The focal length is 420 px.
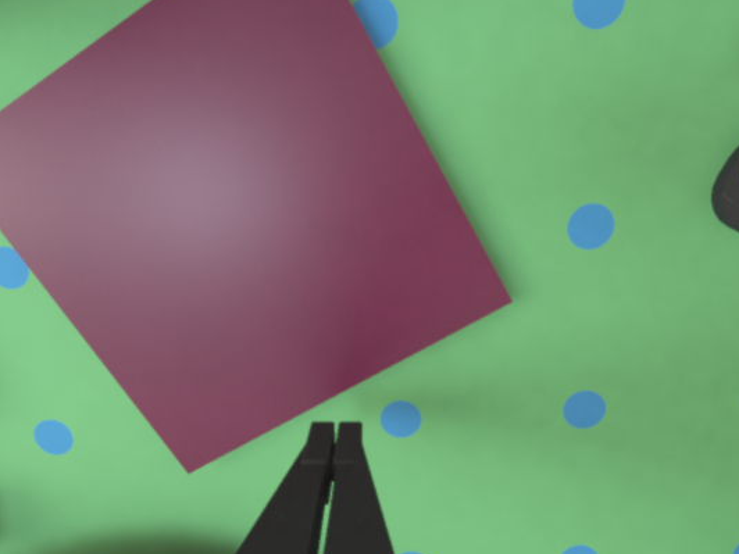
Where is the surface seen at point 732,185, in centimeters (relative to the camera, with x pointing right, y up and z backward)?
(8.1, 2.1, -9.3)

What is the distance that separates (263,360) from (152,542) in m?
0.072

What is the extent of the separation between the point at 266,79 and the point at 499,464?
0.112m

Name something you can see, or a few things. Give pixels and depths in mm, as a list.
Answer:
- tile (234, 202): 96 mm

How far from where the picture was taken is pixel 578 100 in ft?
0.305

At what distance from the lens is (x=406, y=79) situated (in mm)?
94

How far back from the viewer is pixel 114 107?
9.2 centimetres

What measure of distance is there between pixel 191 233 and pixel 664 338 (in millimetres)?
118

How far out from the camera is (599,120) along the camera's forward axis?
9.4 cm

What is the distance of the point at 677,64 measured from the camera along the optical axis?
9.0cm

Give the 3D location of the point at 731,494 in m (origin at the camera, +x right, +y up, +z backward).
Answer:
(0.099, -0.060, -0.114)

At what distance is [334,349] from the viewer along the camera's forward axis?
0.103 meters

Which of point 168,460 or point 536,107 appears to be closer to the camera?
point 536,107

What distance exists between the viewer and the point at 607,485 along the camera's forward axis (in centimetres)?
11.5

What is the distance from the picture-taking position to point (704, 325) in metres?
0.104

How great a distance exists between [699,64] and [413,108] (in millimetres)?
63
